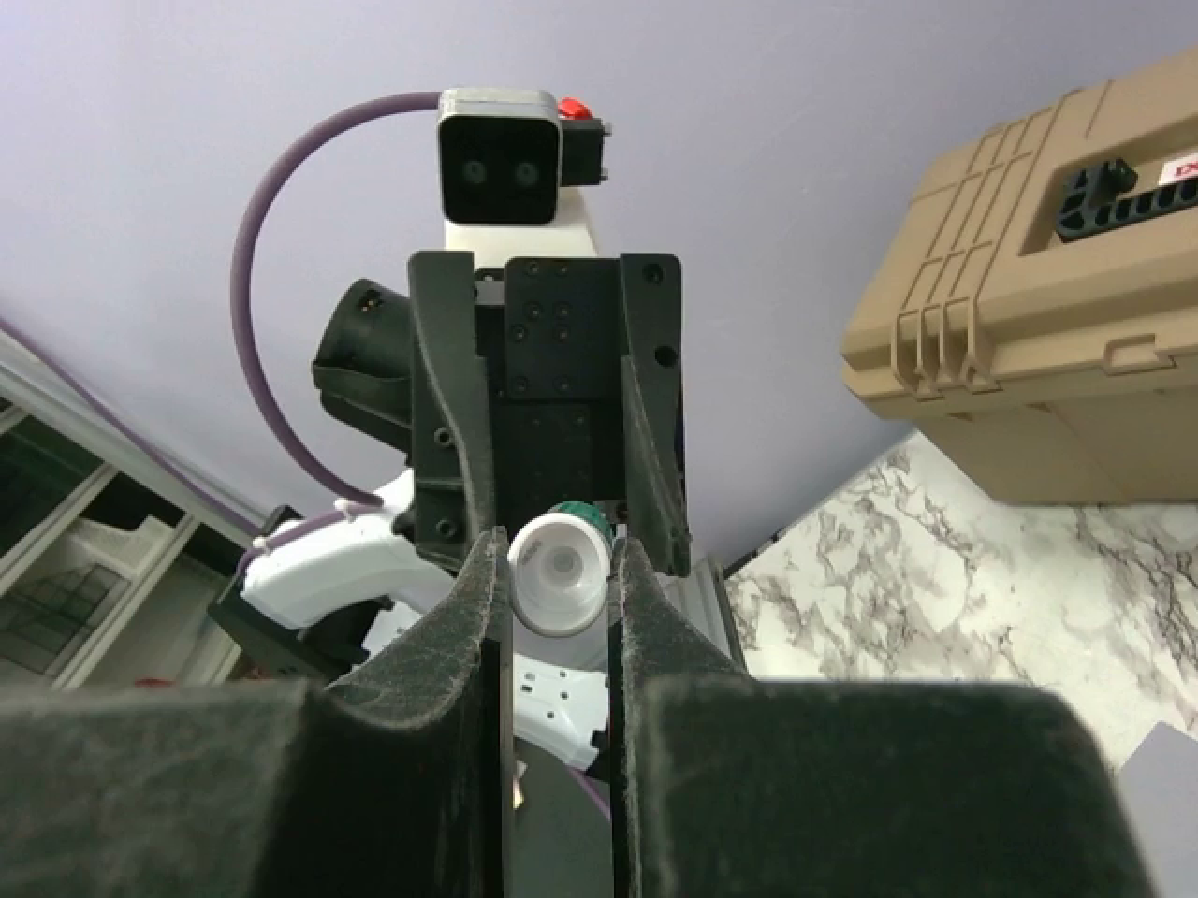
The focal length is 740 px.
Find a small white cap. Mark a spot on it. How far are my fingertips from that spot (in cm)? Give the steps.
Where the fingertips would meet: pixel (575, 550), depth ≈ 14.9 cm
Small white cap: pixel (558, 556), depth ≈ 13.0 cm
Forward = object depth - fingertip depth = 13.0 - 14.9 = -1.9 cm
Right of the fingertips ≈ -0.2 cm
Down from the fingertips ≈ -0.1 cm
Distance = √(forward² + right² + down²) = √((-1.9)² + (-0.2)² + (-0.1)²) = 1.9 cm
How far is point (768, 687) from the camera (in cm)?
3.4
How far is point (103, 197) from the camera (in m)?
0.634
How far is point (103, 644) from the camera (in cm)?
209.3
